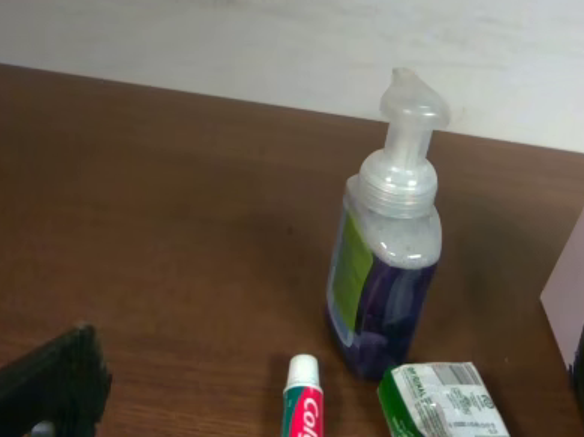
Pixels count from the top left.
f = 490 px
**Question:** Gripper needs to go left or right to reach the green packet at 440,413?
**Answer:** In this image, the green packet at 440,413 sits on the gripper's right.

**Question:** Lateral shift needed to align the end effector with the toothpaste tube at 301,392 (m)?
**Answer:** To be in line with the toothpaste tube at 301,392, the fingertips should slide 0.022 m to the left.

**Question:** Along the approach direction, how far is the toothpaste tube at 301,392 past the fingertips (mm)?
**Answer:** Projected onto the approach axis, the distance from the fingertips to the toothpaste tube at 301,392 comes to 105 mm.

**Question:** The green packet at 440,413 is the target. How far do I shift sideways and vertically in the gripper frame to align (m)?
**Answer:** The sideways and vertical offset from the gripper's axis to the green packet at 440,413 is 0.048 m to the right and 0.135 m down.

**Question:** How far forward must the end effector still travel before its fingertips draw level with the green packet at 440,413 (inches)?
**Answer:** Counting only the direction the gripper points, the green packet at 440,413 is ahead of the jaw tips by 3.6 in.

